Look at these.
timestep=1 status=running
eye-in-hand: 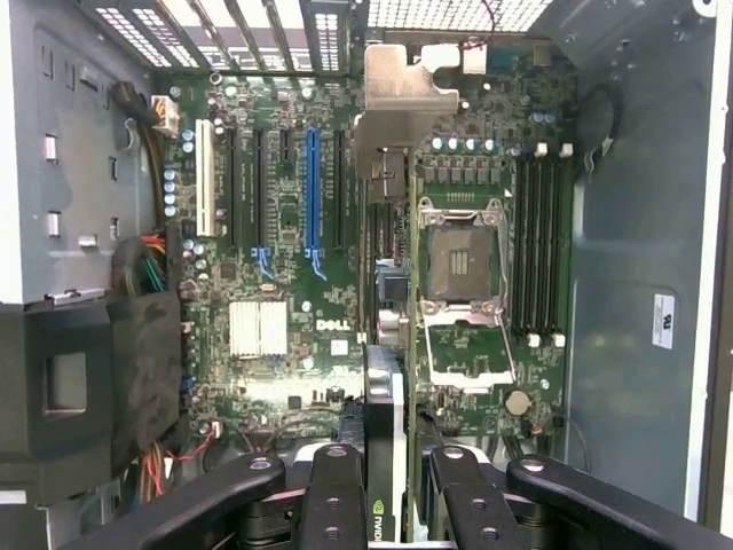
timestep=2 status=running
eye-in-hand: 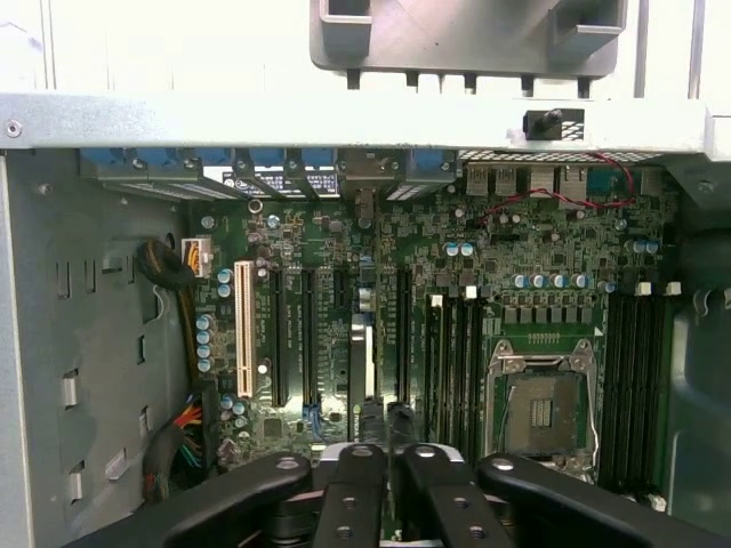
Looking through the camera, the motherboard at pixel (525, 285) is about 29.8 centimeters away.
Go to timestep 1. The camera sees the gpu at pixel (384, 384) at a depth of 13.4 centimeters.
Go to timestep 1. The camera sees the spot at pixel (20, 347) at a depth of 20.6 centimeters.
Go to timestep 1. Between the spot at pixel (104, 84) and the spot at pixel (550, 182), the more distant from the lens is the spot at pixel (550, 182).
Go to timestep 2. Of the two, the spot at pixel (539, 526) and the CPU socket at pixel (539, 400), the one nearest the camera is the spot at pixel (539, 526).
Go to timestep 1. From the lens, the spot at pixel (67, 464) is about 22.7 centimeters away.
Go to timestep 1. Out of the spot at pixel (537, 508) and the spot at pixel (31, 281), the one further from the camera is the spot at pixel (31, 281).
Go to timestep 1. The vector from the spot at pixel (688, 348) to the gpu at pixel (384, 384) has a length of 19.1 centimeters.
